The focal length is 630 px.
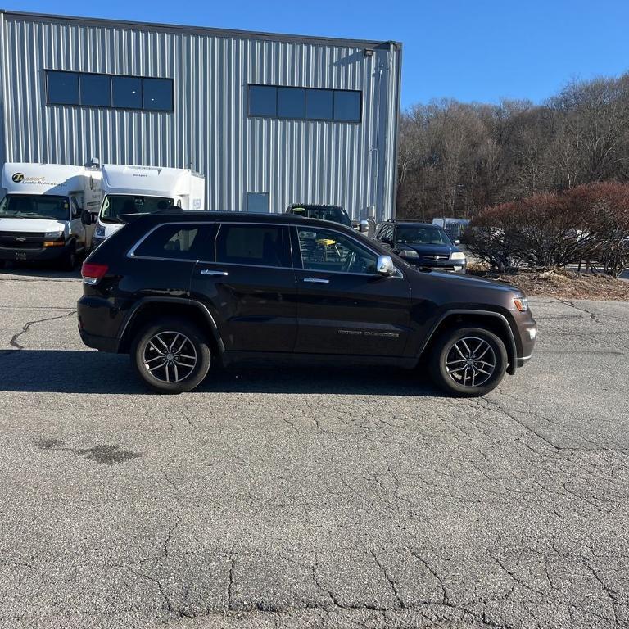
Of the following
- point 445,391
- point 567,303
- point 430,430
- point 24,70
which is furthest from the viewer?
point 24,70

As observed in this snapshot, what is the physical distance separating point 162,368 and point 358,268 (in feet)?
7.09

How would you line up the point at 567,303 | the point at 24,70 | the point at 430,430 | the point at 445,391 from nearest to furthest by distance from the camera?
the point at 430,430 → the point at 445,391 → the point at 567,303 → the point at 24,70

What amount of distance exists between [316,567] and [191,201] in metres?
15.1

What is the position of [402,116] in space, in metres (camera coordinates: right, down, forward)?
(11.10, -24.94, 79.06)

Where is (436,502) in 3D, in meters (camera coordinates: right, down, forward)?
(0.80, 1.23, 4.09)

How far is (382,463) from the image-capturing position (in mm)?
4676

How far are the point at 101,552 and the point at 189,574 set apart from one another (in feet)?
1.80

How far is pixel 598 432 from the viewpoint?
5508mm

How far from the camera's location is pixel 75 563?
3277 millimetres

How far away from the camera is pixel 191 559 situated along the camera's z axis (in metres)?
3.34

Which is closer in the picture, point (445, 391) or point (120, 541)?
point (120, 541)

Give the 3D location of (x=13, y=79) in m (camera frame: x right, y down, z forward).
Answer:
(-11.15, -8.70, 23.23)

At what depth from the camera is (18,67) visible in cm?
2312

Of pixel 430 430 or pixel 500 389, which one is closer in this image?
pixel 430 430

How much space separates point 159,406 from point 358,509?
260cm

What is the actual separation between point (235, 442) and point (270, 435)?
326 mm

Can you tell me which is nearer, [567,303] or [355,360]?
[355,360]

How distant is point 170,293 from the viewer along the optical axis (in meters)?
6.03

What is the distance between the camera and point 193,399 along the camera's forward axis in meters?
6.09

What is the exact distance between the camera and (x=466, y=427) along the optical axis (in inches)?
218

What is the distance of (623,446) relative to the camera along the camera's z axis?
5.16m

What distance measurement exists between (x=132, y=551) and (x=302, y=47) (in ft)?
79.0
